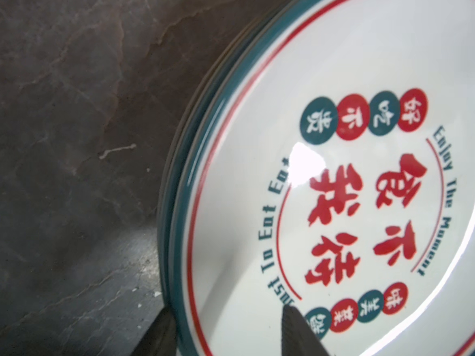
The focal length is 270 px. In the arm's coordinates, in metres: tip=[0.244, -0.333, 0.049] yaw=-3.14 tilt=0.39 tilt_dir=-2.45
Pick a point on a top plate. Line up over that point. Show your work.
Top plate: at (369, 185)
Spot straight below the gripper: (219, 298)
Gap right in the picture ≈ 0.077 m
Gap up in the picture ≈ 0.032 m
Picture right, in the arm's axes = (cos(yaw), sin(yaw)) = (cos(-3.14), sin(-3.14)) = (-1.000, -0.002)
Picture up, in the arm's axes = (-sin(yaw), cos(yaw)) = (0.002, -1.000)
Move = gap right × picture right + gap up × picture up = 0.077 × (-1.000, -0.002) + 0.032 × (0.002, -1.000) = (-0.077, -0.032) m
New position = tip + move = (0.244, -0.333) + (-0.077, -0.032) = (0.167, -0.365) m
Distance to move = √((-0.077)² + (-0.032)²) = 0.083 m
Lined up already (within 0.02 m)? 0.083 ≥ 0.02, so no
